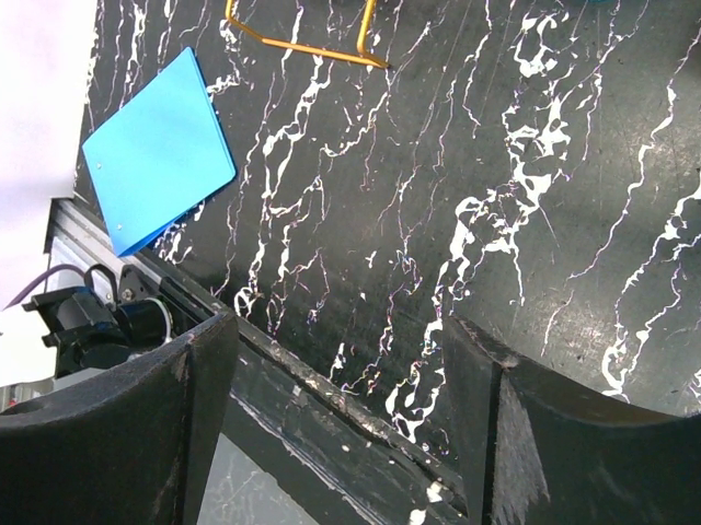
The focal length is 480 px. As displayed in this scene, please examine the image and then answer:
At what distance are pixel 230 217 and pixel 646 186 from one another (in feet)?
1.271

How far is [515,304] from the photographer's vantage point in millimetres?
352

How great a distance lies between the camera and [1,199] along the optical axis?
2.193 feet

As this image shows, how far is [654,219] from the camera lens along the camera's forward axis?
29.7 centimetres

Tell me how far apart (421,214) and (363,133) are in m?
0.090

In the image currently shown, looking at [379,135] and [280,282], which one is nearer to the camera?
[379,135]

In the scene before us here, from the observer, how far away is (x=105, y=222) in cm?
61.7

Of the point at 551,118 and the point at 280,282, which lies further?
the point at 280,282

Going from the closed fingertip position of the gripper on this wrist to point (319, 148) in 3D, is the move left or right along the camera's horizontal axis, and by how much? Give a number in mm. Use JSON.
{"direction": "left", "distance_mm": 25}

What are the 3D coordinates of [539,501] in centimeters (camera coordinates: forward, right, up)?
(7.1, 2.9, -3.7)

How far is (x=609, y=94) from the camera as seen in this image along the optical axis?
305 millimetres

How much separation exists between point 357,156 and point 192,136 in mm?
219

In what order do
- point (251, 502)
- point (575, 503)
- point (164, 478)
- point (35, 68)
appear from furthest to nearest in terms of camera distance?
point (35, 68) → point (251, 502) → point (164, 478) → point (575, 503)

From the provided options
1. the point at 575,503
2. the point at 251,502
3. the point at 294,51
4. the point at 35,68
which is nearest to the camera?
the point at 575,503

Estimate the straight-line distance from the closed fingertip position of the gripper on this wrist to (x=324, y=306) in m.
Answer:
0.308

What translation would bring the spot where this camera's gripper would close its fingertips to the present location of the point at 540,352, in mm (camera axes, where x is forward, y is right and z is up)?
(196, 144, -47)

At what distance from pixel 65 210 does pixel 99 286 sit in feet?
0.478

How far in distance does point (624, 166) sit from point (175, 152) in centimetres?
45.4

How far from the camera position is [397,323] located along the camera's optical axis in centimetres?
41.2

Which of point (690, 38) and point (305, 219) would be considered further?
point (305, 219)

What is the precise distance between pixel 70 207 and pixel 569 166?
27.30 inches

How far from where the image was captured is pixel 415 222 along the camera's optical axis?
0.393 meters

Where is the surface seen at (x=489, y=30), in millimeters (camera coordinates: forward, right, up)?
(344, 101, 170)

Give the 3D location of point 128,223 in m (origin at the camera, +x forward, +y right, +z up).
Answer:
(0.596, -0.276, 0.048)

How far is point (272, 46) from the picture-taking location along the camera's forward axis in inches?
18.17

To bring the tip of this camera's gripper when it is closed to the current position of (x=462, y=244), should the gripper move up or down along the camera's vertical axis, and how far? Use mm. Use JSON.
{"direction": "up", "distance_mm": 33}

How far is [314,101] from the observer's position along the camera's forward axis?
1.442ft
